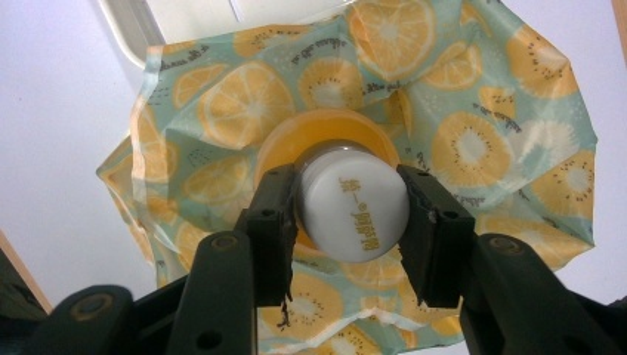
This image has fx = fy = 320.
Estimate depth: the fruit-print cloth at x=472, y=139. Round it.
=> 19 cm
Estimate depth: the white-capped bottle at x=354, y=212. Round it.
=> 9 cm
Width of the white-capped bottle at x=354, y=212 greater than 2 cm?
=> Yes
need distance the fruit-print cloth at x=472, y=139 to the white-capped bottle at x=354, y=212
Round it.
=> 14 cm
